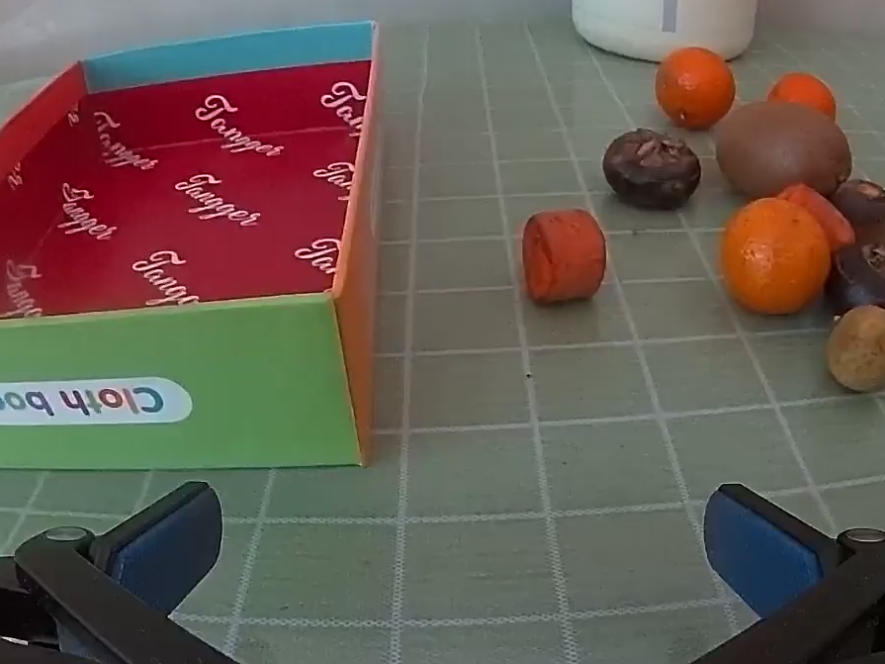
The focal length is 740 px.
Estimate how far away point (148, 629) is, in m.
0.070
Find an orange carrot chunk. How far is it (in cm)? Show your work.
Position in the image: (562, 246)
Edge pixels: (564, 210), (564, 301)
Apparent size = 301 − 210 = 91 px
Physical size ≈ 3.0 cm
Depth = focal length × physical size ÷ apparent size = 740 × 3.0 ÷ 91 = 24.4 cm
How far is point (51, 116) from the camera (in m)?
0.311
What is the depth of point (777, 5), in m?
0.533
